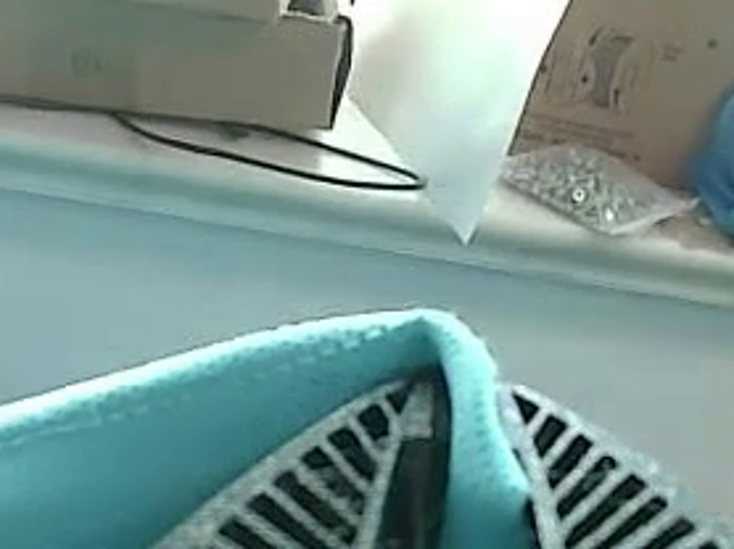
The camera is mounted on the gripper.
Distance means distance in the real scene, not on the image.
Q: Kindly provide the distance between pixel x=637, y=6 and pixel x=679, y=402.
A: Close to 203mm.
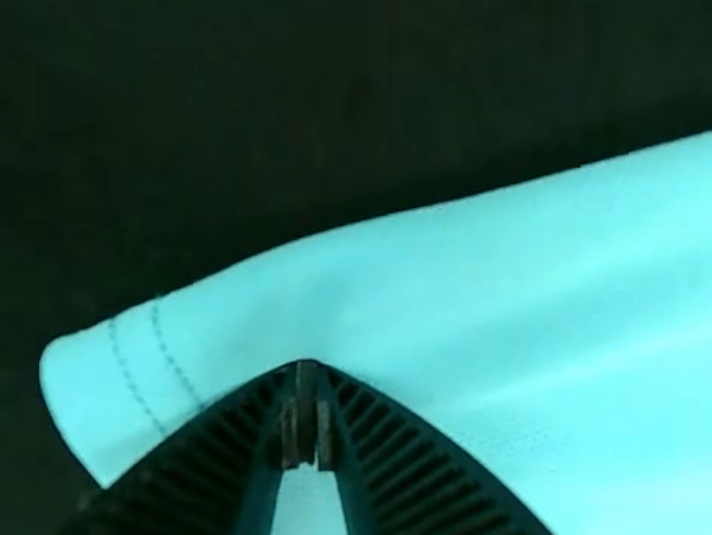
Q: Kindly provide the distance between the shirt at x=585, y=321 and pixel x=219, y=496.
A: Close to 76mm.
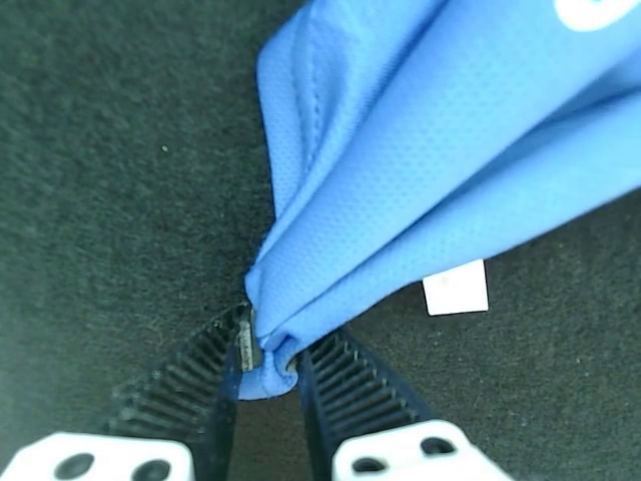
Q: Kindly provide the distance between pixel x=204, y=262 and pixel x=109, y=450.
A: Close to 65mm.
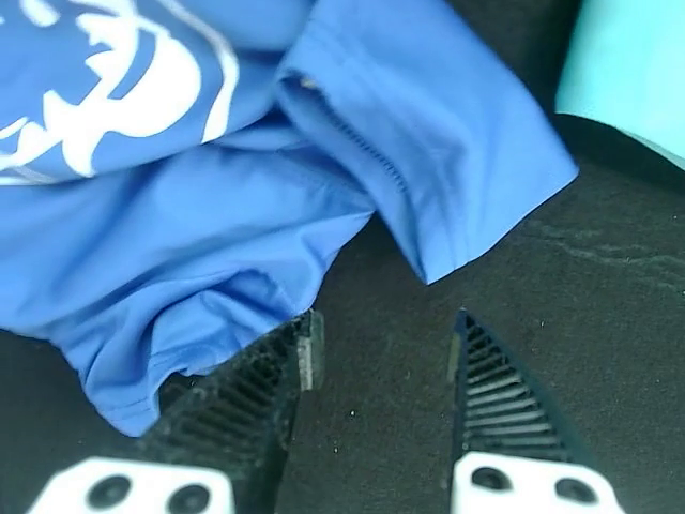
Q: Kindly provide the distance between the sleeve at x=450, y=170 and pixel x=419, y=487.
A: Close to 192mm.
